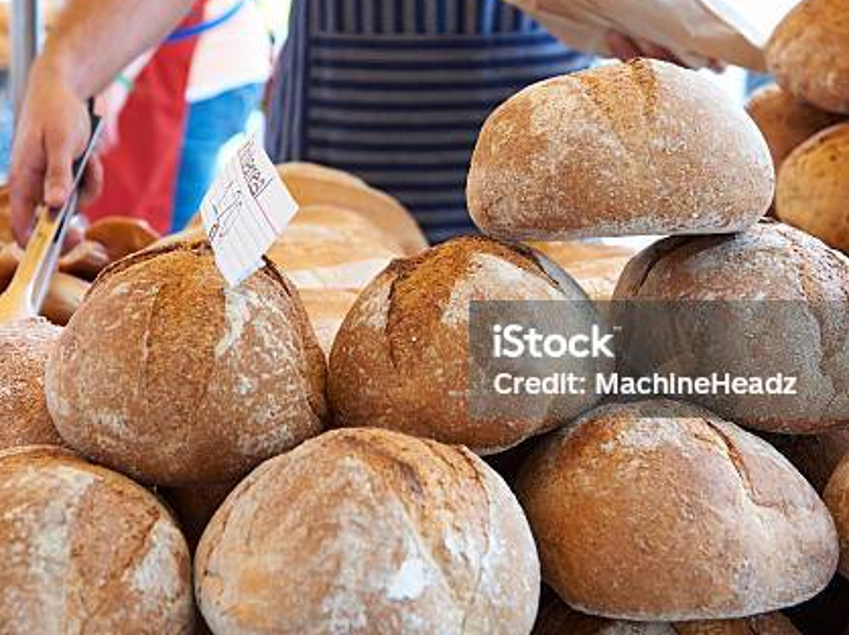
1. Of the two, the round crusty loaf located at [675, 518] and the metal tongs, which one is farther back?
metal tongs
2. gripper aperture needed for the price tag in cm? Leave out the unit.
5.7
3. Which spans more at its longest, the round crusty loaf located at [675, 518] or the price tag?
round crusty loaf
